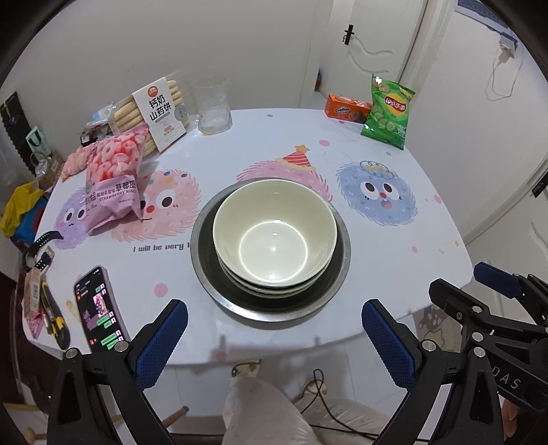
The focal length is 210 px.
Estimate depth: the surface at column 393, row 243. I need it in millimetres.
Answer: 307 millimetres.
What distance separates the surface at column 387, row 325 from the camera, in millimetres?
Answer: Roughly 80 millimetres from the viewpoint.
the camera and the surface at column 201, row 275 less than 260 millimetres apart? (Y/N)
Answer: Y
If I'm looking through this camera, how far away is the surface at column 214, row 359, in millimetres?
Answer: 211 millimetres, roughly.
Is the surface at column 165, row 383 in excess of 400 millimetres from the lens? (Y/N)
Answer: Y
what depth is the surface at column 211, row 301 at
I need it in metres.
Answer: About 0.244 metres from the camera.
